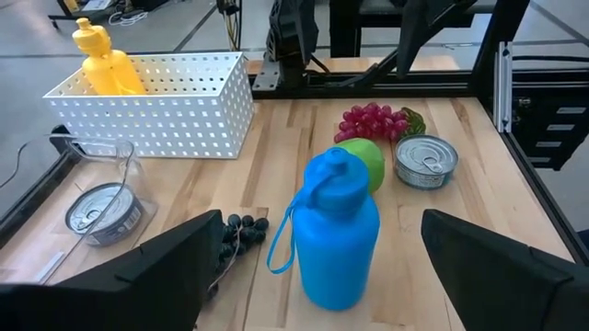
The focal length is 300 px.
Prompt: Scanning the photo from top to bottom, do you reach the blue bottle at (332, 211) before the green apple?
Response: no

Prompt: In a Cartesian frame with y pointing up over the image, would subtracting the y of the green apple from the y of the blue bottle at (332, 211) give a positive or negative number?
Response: negative

